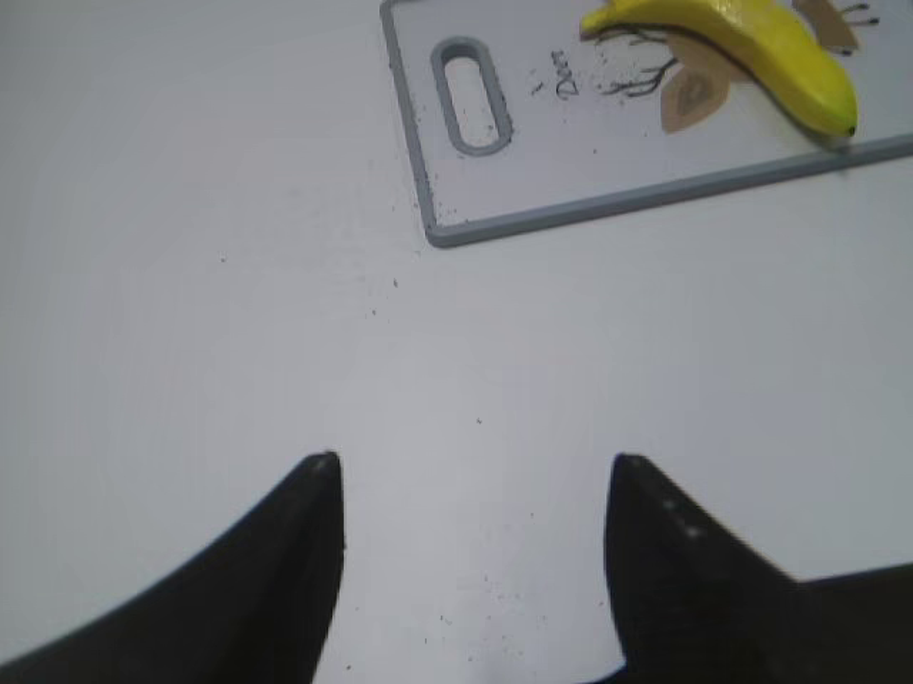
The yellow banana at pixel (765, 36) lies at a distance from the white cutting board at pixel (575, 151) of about 0.13 m.
